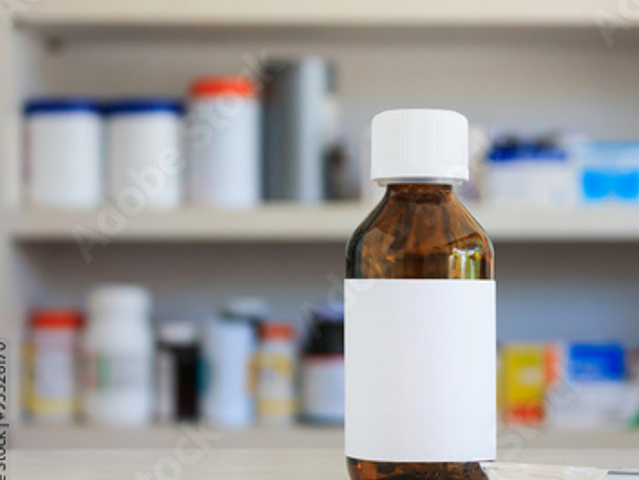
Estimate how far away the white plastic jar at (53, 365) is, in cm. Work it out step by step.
Endpoints: (55, 308), (47, 422)
Actual span ≈ 17.4 cm
Span in pixels = √((55 − 47)² + (422 − 308)²) = 114 px
Focal length ≈ 1060 px
Distance = focal length × actual span ÷ span in pixels = 1060 × 17.4 ÷ 114 = 161.8 cm
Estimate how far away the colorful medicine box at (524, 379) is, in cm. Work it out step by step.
Endpoints: (523, 343), (523, 424)
Actual span ≈ 12.2 cm
Span in pixels = 424 − 343 = 81 px
Distance = focal length × actual span ÷ span in pixels = 1060 × 12.2 ÷ 81 = 159.7 cm
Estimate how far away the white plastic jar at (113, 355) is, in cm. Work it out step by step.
Endpoints: (117, 284), (117, 425)
Actual span ≈ 21.1 cm
Span in pixels = 425 − 284 = 141 px
Distance = focal length × actual span ÷ span in pixels = 1060 × 21.1 ÷ 141 = 158.6 cm
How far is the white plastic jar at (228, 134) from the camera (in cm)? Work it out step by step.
Endpoints: (226, 75), (226, 209)
Actual span ≈ 20.2 cm
Span in pixels = 209 − 75 = 134 px
Distance = focal length × actual span ÷ span in pixels = 1060 × 20.2 ÷ 134 = 159.8 cm
